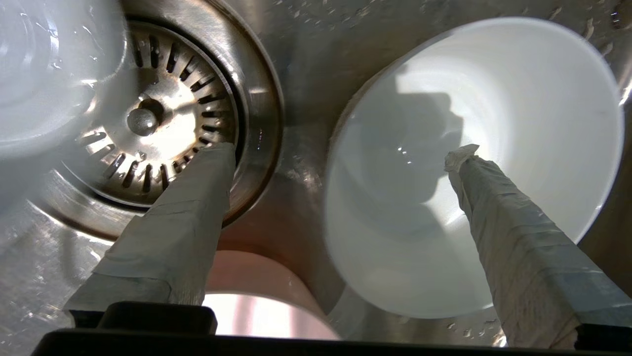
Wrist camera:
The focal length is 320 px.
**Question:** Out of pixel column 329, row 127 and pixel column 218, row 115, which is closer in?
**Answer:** Pixel column 218, row 115.

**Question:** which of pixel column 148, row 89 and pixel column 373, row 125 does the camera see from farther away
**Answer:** Pixel column 373, row 125.

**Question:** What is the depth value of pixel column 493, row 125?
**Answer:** 185 millimetres.

